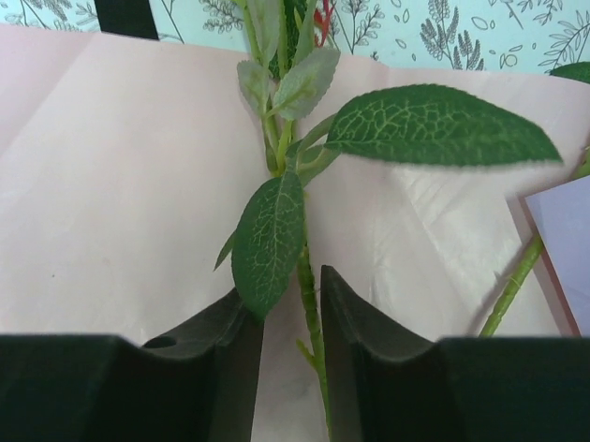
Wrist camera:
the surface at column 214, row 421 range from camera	6.3 cm.
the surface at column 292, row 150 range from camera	12.2 cm.
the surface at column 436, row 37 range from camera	17.7 cm.
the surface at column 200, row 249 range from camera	16.1 cm.
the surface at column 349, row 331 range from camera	8.1 cm.
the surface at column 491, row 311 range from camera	16.1 cm.
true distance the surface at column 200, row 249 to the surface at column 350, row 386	11.1 cm.
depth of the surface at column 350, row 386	6.3 cm.
